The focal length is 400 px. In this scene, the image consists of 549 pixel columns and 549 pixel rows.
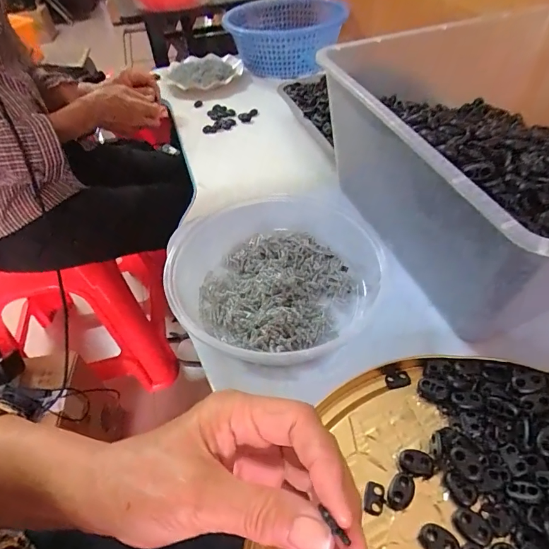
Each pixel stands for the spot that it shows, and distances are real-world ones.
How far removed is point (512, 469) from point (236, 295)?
240 millimetres

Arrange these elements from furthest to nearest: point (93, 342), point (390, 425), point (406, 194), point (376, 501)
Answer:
1. point (93, 342)
2. point (406, 194)
3. point (390, 425)
4. point (376, 501)

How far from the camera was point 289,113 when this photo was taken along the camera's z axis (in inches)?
28.78

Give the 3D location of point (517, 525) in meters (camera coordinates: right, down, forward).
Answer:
(0.146, 0.151, 0.240)

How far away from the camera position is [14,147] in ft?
1.995

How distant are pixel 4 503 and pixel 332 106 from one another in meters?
0.404

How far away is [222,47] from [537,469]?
4.585 feet

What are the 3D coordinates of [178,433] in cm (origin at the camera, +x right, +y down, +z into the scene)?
(-4.8, 7.9, 19.8)

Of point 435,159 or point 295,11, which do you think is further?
point 295,11

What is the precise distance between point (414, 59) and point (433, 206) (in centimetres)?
29.2

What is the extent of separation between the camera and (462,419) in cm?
28.4

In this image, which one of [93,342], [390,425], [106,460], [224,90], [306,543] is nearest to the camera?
[306,543]

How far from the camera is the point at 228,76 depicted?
89.2 cm

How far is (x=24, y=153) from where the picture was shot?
2.038 ft

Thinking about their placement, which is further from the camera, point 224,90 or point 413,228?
point 224,90

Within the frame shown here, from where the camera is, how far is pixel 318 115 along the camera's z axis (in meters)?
0.645

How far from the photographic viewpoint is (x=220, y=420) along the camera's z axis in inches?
7.64

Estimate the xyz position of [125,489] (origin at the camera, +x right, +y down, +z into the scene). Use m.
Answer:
(-0.070, 0.101, 0.188)

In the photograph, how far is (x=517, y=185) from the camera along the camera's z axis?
26.1 centimetres

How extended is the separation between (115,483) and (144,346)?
85.7cm

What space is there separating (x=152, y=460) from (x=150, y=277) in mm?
1074

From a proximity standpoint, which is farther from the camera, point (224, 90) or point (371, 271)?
point (224, 90)

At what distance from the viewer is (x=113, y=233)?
0.793 metres
